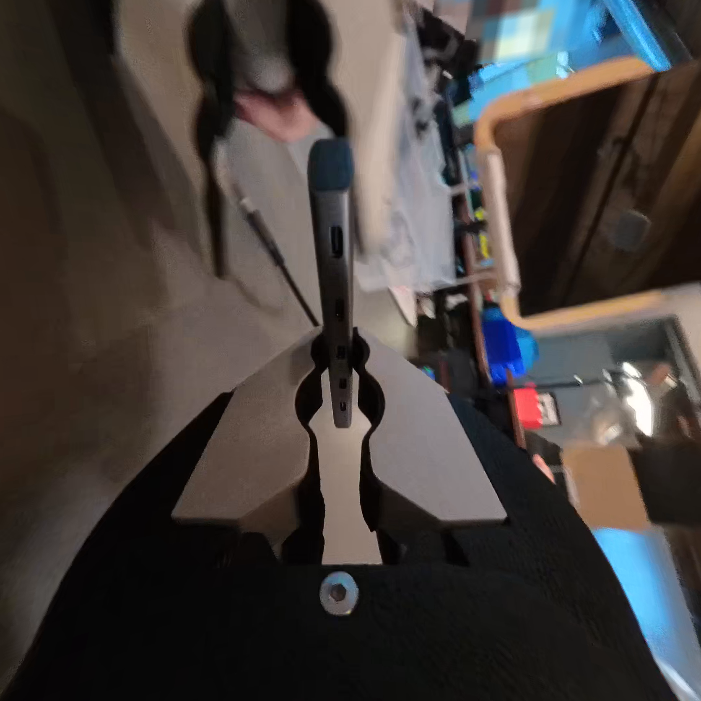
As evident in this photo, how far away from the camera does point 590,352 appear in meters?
3.645

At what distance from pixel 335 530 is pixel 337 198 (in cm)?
26.3

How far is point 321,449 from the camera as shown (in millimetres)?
267

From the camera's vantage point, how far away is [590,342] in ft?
12.082

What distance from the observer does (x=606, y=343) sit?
3621 mm

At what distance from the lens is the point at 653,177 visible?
51.2 centimetres

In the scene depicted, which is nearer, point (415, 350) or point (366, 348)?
point (366, 348)

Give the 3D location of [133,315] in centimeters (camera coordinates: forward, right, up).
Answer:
(14.3, -9.3, 1.5)

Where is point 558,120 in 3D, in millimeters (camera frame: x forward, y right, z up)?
(490, 290, 320)

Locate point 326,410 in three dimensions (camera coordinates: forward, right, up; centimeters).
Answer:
(28.3, -2.0, -5.2)

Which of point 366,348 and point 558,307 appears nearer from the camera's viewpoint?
point 366,348

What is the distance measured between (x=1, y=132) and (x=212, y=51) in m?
0.077

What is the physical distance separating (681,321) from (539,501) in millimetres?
4569

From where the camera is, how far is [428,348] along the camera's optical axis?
715mm

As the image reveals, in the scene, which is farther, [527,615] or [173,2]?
[173,2]

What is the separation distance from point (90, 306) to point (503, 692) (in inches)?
6.26

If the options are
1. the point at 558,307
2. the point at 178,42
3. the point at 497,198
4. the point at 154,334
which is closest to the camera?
the point at 178,42

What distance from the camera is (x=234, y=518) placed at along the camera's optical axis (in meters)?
0.063

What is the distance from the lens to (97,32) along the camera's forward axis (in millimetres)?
150

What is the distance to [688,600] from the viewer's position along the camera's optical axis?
270.2 cm

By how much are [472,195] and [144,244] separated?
4.273m

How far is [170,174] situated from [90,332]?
67 millimetres

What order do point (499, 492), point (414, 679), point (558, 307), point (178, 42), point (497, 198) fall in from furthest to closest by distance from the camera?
point (558, 307) → point (497, 198) → point (178, 42) → point (499, 492) → point (414, 679)
